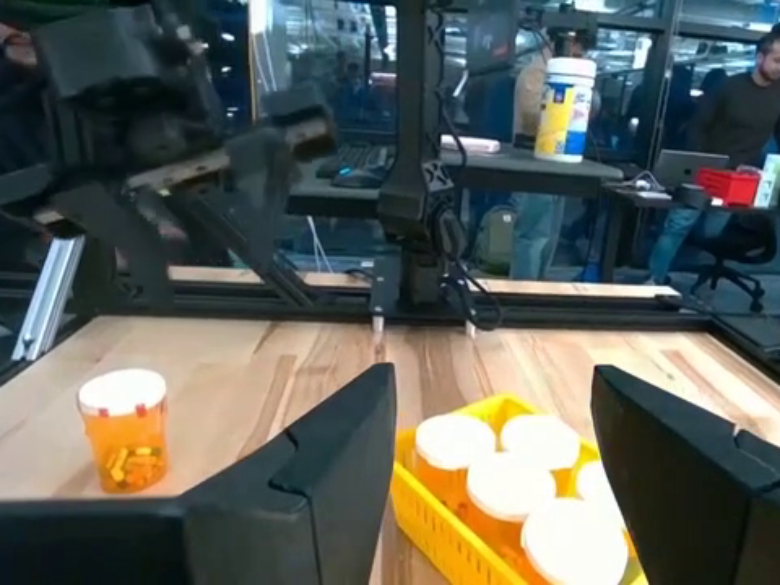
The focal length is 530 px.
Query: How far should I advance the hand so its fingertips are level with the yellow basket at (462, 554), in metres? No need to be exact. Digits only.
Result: 0.10
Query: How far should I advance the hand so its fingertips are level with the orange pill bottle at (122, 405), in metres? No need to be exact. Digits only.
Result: 0.17
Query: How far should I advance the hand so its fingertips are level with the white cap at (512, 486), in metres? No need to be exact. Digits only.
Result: 0.12
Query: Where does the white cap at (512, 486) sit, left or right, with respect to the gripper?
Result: right
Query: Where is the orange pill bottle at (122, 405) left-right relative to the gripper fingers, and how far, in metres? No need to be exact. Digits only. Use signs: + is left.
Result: 0.21
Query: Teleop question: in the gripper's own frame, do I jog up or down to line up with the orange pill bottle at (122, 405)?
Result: down
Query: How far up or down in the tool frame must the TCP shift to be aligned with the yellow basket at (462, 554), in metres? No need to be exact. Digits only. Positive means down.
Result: 0.16
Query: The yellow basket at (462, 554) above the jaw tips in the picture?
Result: no
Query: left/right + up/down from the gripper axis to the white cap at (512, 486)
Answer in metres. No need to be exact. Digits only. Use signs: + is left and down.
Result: -0.02, 0.13
